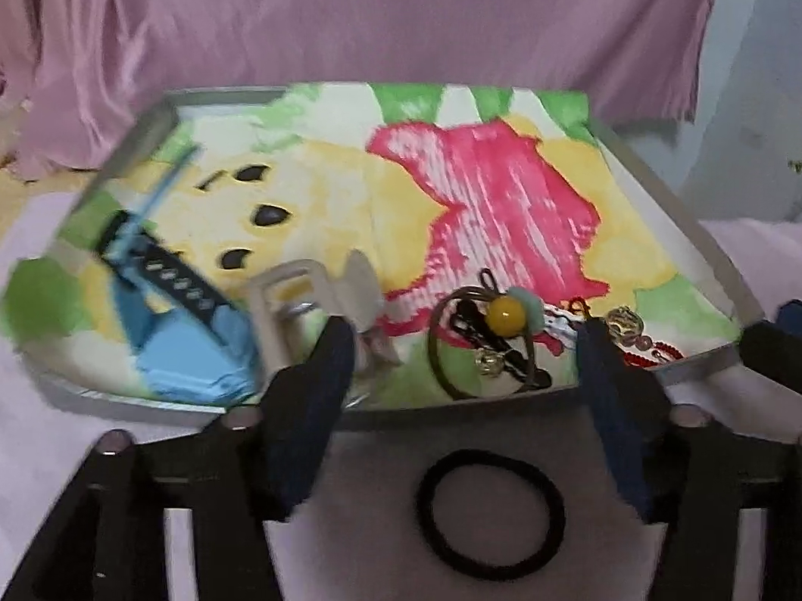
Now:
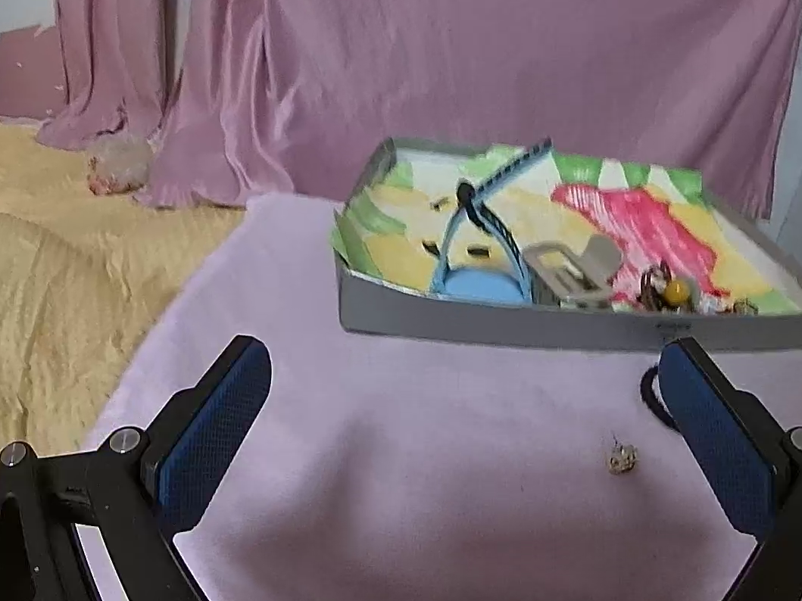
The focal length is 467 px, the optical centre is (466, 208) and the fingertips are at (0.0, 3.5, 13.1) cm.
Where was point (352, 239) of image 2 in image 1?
[50, 286]
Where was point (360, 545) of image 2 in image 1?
out of view
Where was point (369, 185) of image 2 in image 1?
[118, 175]
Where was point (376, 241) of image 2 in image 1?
[94, 272]
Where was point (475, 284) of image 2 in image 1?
[177, 351]
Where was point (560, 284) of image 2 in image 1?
[280, 345]
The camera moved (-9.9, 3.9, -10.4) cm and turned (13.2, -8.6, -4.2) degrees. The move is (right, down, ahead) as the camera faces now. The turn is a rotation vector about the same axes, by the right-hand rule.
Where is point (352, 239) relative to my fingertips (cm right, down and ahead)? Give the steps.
Same point in image 1: (50, 286)
Lens distortion: too large to triangulate
Estimated depth ~ 25.6 cm
Right of the camera ~ -6.4 cm
Down from the camera ~ 1.7 cm
Offset = (right, down, depth) - fingertips = (-6.4, 1.7, 25.6) - (0.0, 3.5, 13.1) = (-6.4, -1.8, 12.5) cm
Between the fingers? no
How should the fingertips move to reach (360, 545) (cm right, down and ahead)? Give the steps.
Same point in image 1: out of view, so can't triangulate
Estimated depth ~ 12.8 cm
Right of the camera ~ -3.7 cm
Down from the camera ~ 11.7 cm
Offset = (right, down, depth) - fingertips = (-3.7, 11.7, 12.8) - (0.0, 3.5, 13.1) = (-3.7, 8.2, -0.3) cm
Between the fingers? no
